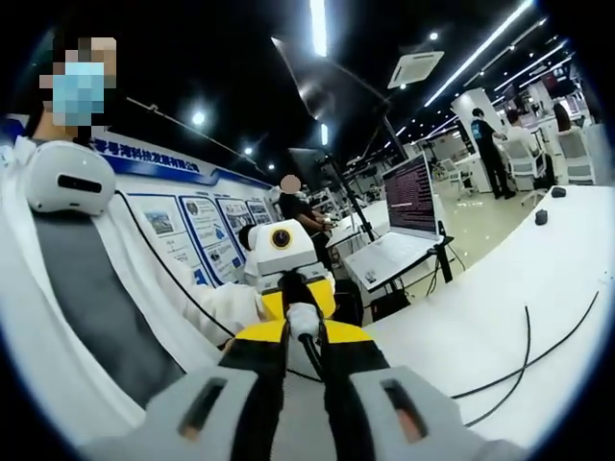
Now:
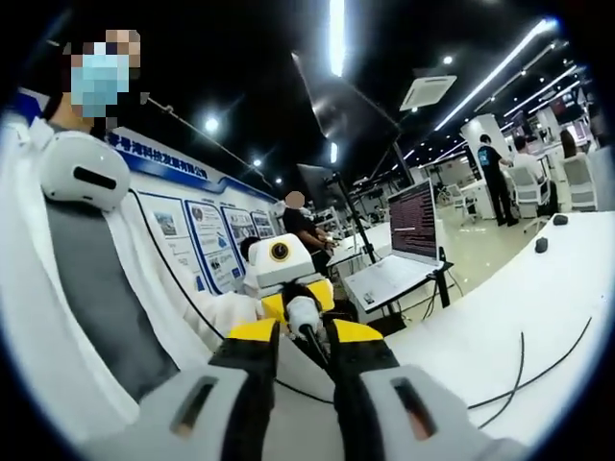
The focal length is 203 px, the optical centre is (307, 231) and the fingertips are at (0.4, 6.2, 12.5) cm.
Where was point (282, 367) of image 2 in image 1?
[291, 356]
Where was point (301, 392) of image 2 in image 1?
[310, 378]
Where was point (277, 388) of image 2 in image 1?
[287, 384]
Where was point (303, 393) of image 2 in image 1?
[312, 378]
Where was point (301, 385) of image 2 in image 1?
[310, 372]
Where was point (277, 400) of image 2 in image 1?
[285, 401]
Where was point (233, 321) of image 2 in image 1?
[234, 313]
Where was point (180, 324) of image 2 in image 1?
[179, 321]
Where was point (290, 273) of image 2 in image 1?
[292, 261]
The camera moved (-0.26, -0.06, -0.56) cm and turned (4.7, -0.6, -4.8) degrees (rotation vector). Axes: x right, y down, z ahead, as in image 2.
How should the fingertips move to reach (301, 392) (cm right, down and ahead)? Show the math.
Match in image 1: (310, 378)
Lens distortion: too large to triangulate
Depth ≈ 27.2 cm
Right of the camera ≈ -1.1 cm
Down from the camera ≈ 28.2 cm
From the fingertips = (right, down, depth) − fingertips = (-1.1, 28.2, 27.2) − (0.4, 6.2, 12.5) = (-1.5, 22.0, 14.7) cm
Would closing now pinch that exact spot? no
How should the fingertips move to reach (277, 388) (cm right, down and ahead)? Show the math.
Match in image 1: (287, 384)
Lens distortion: too large to triangulate
Depth ≈ 25.4 cm
Right of the camera ≈ -4.9 cm
Down from the camera ≈ 25.6 cm
From the fingertips = (right, down, depth) − fingertips = (-4.9, 25.6, 25.4) − (0.4, 6.2, 12.5) = (-5.3, 19.4, 12.9) cm
Would closing now pinch that exact spot? no
